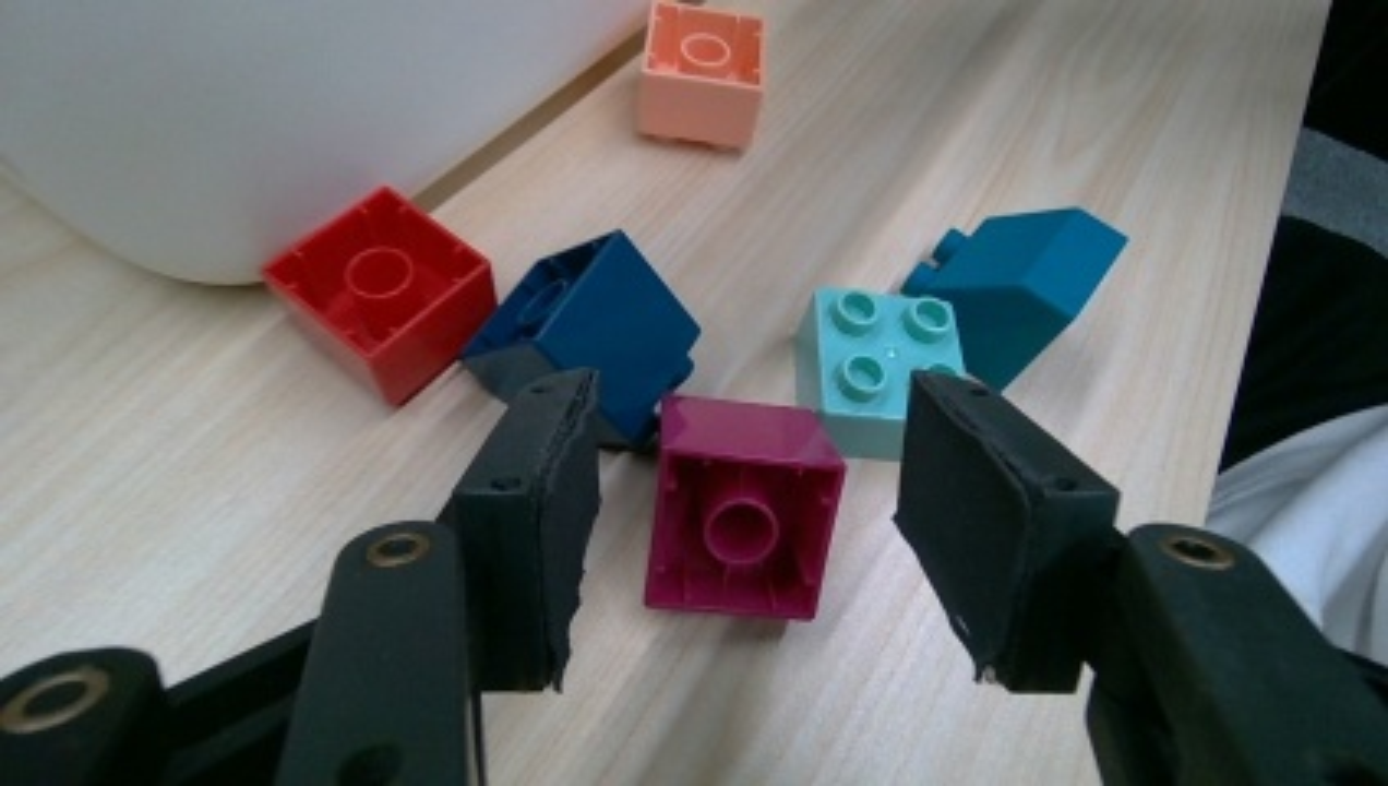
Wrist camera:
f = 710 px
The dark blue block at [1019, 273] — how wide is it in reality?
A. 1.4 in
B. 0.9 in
A.
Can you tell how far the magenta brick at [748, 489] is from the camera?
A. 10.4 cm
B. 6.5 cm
A.
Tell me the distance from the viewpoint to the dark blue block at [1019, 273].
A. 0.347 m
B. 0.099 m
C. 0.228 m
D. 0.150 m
D.
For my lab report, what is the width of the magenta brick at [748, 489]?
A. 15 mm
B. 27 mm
B.
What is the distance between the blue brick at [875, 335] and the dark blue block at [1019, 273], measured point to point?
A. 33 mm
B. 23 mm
A.
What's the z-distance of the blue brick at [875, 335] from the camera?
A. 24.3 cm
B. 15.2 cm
B.
